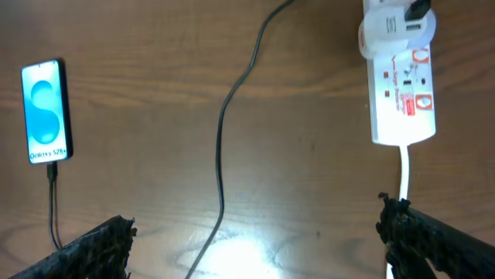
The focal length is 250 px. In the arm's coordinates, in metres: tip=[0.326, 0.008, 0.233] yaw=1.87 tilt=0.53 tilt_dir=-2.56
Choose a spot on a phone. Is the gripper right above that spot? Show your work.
Phone: pixel (49, 135)
Where the gripper would land: (274, 179)
Gap right in the image ≈ -0.346 m
Gap up in the image ≈ 0.061 m
Image right, in the arm's axes = (cos(yaw), sin(yaw)) = (cos(1.87), sin(1.87)) = (-0.295, 0.956)
Image up, in the arm's axes = (-sin(yaw), cos(yaw)) = (-0.956, -0.295)
Move = gap right × image right + gap up × image up = -0.346 × (-0.295, 0.956) + 0.061 × (-0.956, -0.295) = (0.044, -0.349) m
Target = tip + move = (0.326, 0.008) + (0.044, -0.349) = (0.370, -0.341) m
Distance to move = √(0.044² + (-0.349)²) = 0.352 m
Lined up (within 0.02 m)? 0.352 ≥ 0.02, so no
